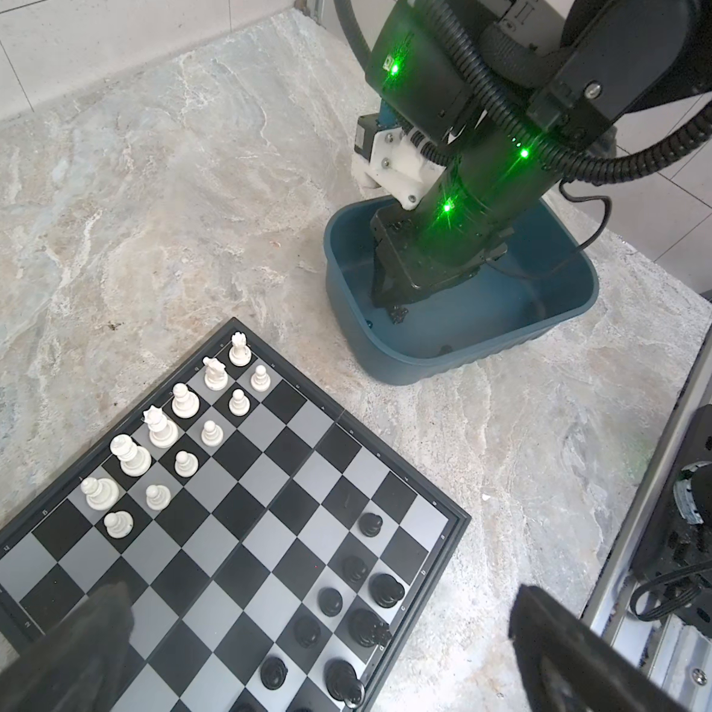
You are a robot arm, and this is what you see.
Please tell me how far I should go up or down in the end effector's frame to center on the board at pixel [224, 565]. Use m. down: 0.145 meters
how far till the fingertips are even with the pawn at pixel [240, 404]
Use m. 0.217 meters
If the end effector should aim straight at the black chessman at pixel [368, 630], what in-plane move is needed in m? right: 0.035 meters, then down: 0.173 meters
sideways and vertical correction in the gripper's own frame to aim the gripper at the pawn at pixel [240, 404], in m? left: 0.059 meters, then down: 0.077 meters
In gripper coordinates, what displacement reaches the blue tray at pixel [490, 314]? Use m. right: 0.184 meters, then down: 0.050 meters, then forward: 0.341 meters
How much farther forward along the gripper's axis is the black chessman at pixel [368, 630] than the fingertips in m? 0.106 meters
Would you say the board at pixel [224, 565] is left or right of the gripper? left
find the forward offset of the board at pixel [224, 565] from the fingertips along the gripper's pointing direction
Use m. 0.132 meters
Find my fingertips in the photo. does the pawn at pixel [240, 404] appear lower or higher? higher
